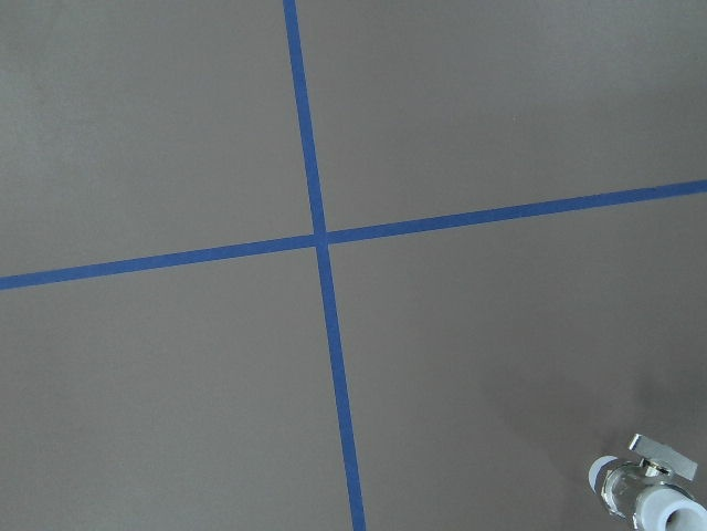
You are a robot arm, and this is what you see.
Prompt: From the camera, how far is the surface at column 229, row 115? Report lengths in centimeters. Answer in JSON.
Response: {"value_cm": 41.9}

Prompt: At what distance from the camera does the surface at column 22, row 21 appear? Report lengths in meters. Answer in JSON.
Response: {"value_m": 0.428}

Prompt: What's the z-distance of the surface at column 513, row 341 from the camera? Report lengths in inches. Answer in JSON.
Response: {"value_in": 16.0}

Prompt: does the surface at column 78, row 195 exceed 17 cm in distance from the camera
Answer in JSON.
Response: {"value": true}

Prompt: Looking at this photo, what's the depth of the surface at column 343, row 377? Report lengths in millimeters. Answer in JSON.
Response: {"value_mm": 406}

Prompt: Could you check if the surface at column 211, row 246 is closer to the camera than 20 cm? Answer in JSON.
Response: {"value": false}

